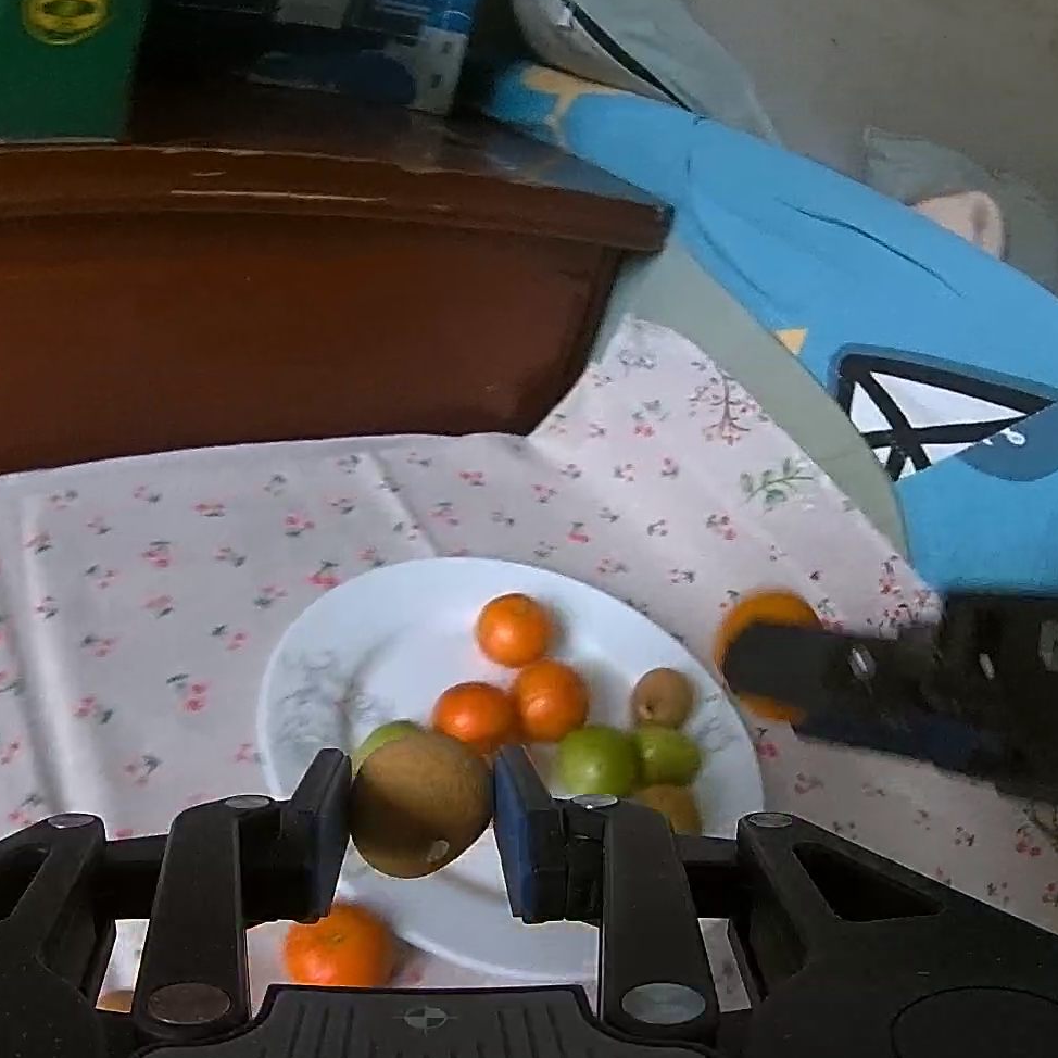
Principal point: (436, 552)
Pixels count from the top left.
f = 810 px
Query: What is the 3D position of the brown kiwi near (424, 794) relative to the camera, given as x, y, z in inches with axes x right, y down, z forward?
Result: 0.0, 1.5, 5.4
